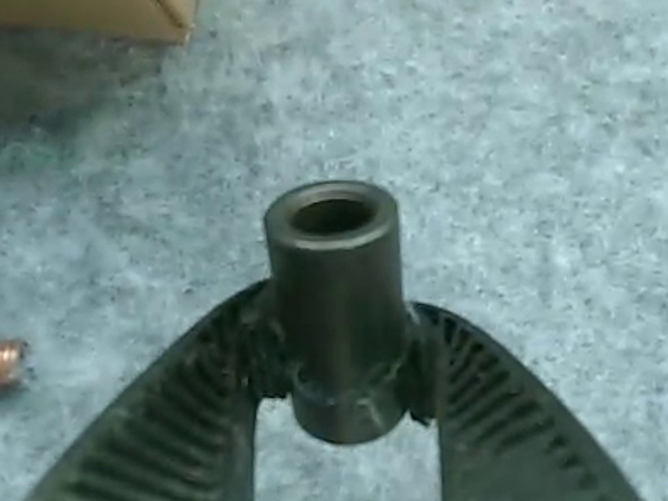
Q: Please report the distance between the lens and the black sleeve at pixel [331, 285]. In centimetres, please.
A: Its depth is about 10.1 centimetres.
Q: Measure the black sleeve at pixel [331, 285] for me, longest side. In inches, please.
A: I'd say 1.5 inches.
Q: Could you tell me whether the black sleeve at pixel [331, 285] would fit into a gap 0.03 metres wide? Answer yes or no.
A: yes
